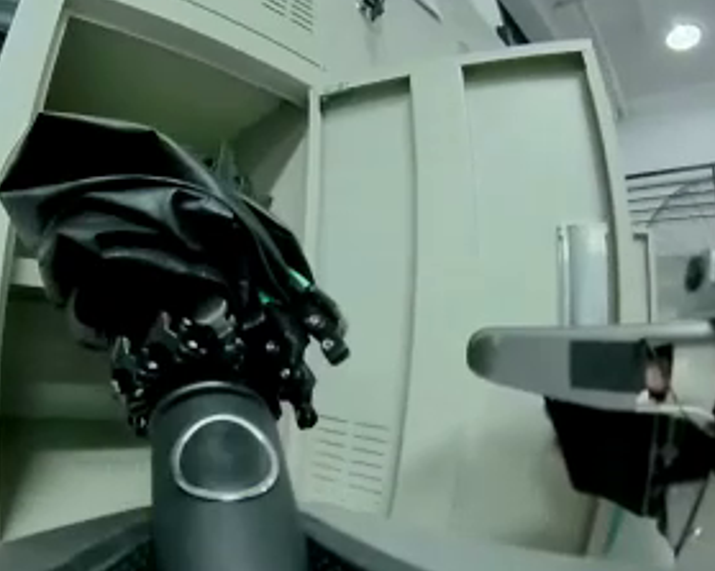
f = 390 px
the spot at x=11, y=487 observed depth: 22 cm
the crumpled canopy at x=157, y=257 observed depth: 9 cm
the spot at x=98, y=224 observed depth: 9 cm
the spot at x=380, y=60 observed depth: 47 cm
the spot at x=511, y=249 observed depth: 31 cm
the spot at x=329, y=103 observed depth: 38 cm
